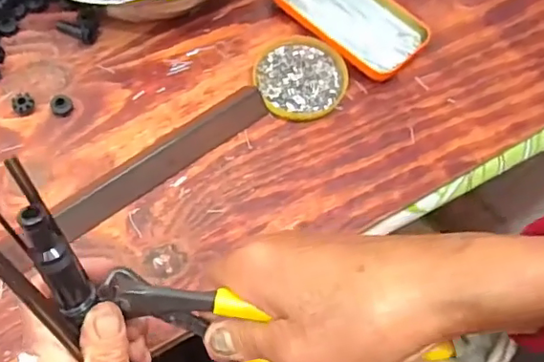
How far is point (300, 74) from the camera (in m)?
0.499
